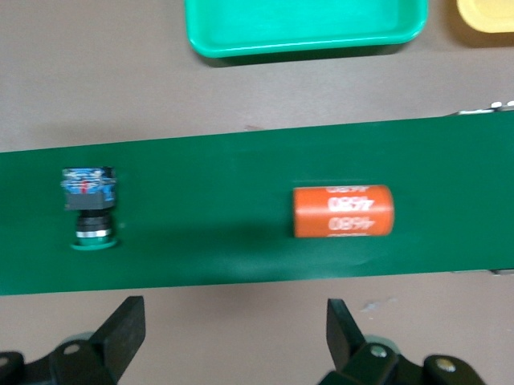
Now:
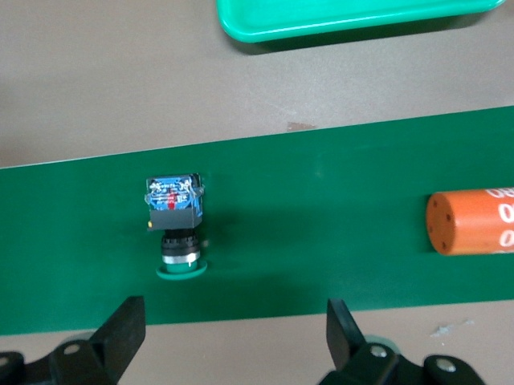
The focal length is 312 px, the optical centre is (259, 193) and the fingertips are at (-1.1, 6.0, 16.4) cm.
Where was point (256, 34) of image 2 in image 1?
[218, 51]
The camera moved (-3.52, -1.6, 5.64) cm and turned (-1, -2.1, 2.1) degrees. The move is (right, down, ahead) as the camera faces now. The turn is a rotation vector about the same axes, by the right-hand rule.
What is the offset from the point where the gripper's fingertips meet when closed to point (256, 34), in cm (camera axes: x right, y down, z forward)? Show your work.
In image 1: (218, 51)
Lens distortion: small
Corrected for the turn = (218, 51) rotated by (1, 2.1, -2.1) degrees = (224, 46)
Parallax in x = 224 - 256 = -32 px
Pixels from centre = 224 - 259 = -35 px
Depth = (focal length × move right - pixels from centre × move ahead) / parallax = (312 × (-3.52) - (-35) × 5.64) / (-32) = (-1098.24 - (-197.4)) / (-32) = -900.84 / (-32) = 28.2 cm
Right of the camera = (x - centre x) × depth / focal length = (256 - 259) × 28.2 / 312 = -0.3 cm
Down from the camera = (y - centre y) × depth / focal length = (34 - 193) × 28.2 / 312 = -14.4 cm
Offset = (right, down, depth) - fingertips = (-0.3, -14.4, 28.2) - (-1.1, 6.0, 16.4) = (0.8, -20.4, 11.8) cm
Between the fingers? no
